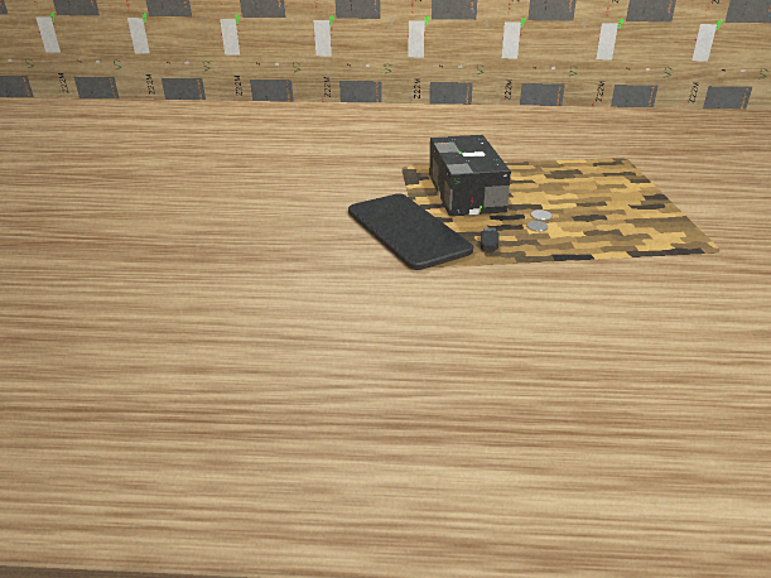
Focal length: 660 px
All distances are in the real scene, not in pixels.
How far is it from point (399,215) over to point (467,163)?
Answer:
94mm
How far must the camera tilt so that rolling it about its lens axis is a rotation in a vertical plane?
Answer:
33 degrees
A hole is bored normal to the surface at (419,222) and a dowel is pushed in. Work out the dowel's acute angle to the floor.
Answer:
90 degrees
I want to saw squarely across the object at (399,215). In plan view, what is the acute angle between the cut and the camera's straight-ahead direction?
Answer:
62 degrees
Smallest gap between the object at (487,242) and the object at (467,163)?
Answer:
44mm
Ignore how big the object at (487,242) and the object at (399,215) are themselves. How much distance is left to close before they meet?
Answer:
8mm
